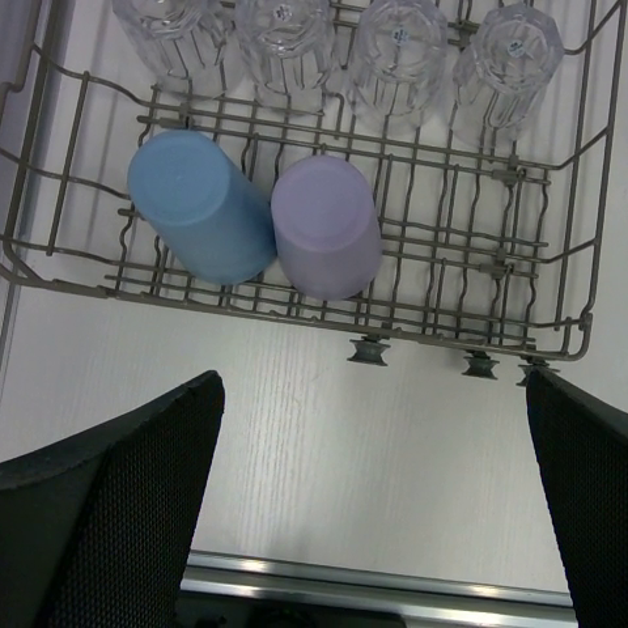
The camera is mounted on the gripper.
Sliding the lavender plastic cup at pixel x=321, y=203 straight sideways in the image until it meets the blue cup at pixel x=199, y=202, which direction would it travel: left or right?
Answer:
left
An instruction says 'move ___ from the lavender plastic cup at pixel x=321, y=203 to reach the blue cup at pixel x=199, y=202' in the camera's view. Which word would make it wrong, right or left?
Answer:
right
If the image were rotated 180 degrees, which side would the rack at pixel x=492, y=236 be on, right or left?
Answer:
left
